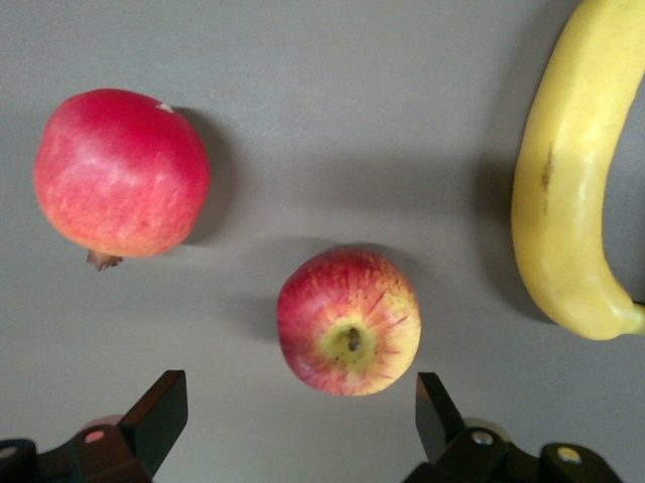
1. Width of the apple at pixel 348,306 please. Report lengths in centimetres. Just the number.
6.7
2. Estimate the camera's range to the long yellow banana. Report lengths in centimetres. Just the number.
17.2
